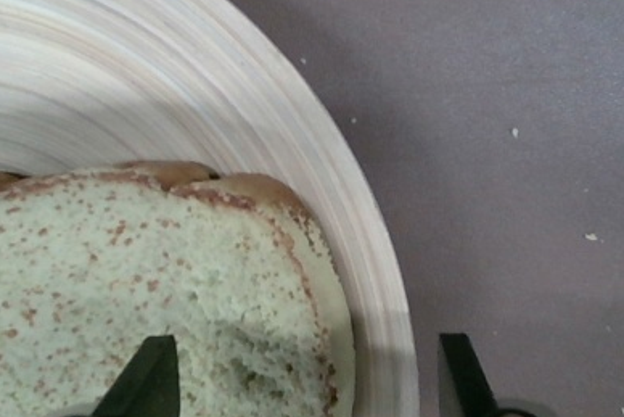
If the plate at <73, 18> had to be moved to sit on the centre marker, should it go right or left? right
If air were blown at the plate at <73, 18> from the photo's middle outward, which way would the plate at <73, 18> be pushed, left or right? left
